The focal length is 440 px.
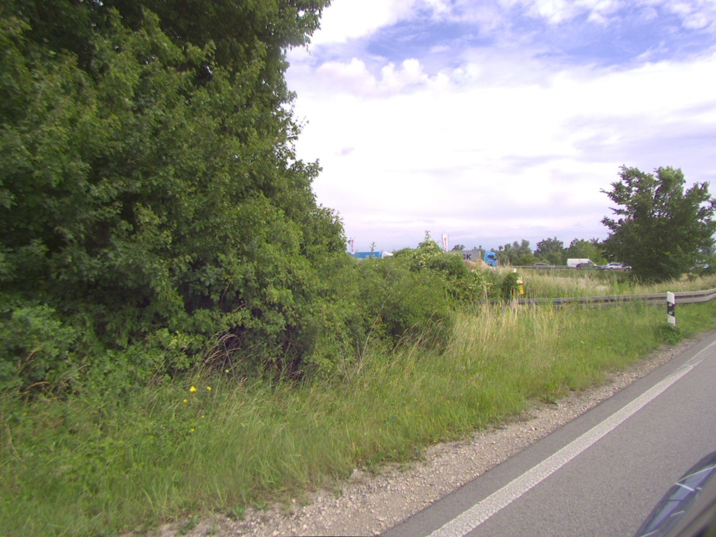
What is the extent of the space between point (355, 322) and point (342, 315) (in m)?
1.19

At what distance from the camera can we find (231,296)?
5674mm

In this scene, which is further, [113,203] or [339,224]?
[339,224]

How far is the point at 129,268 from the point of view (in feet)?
13.8

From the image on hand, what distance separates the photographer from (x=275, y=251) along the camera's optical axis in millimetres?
6128

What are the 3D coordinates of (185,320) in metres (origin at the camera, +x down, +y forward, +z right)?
(0.62, 5.34, -2.12)

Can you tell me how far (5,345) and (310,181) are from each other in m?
5.60

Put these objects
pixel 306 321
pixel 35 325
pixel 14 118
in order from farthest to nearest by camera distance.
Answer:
pixel 306 321 → pixel 14 118 → pixel 35 325

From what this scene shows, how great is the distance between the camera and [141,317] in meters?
5.37

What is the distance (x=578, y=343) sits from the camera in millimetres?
8222

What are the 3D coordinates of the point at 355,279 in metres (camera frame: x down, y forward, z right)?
(0.21, 9.21, -0.08)

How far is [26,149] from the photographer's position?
11.3 feet

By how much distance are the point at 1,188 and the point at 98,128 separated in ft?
4.04

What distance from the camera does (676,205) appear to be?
26.8 m

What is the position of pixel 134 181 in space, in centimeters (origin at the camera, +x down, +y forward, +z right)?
(-84, 432, -225)

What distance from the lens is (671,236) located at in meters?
27.7

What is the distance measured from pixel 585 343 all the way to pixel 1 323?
8.43m

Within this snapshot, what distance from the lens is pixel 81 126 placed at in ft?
12.1

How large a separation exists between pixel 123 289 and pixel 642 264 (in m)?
31.2

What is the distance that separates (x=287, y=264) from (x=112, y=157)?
2484 millimetres

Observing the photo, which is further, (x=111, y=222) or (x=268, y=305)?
(x=268, y=305)

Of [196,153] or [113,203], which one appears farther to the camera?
[196,153]

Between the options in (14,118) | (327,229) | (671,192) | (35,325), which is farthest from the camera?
(671,192)
